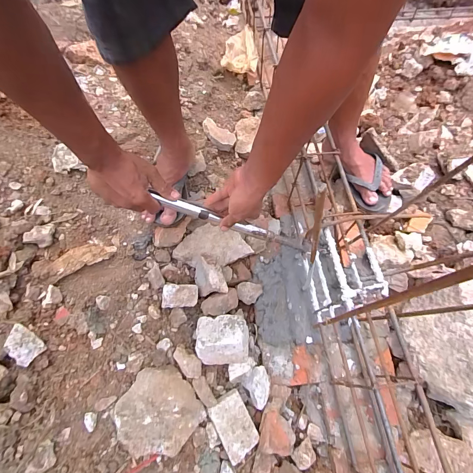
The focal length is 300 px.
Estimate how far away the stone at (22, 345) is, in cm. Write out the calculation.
Edge pixels: (14, 324), (41, 354)
True span ≈ 7.2 cm
Apparent span = √((41 − 14)² + (354 − 324)²) = 40 px
Distance from the camera = focal length × true span / apparent span = 300 × 7.2 / 40 = 54.0 cm
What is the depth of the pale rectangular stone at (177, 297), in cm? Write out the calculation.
Edge pixels: (161, 296), (198, 296)
True span ≈ 7.9 cm
Apparent span = 198 − 161 = 37 px
Distance from the camera = focal length × true span / apparent span = 300 × 7.9 / 37 = 64.1 cm
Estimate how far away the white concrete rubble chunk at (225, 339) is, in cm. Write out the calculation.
Edge pixels: (195, 339), (249, 339)
True span ≈ 11.1 cm
Apparent span = 249 − 195 = 54 px
Distance from the camera = focal length × true span / apparent span = 300 × 11.1 / 54 = 61.7 cm
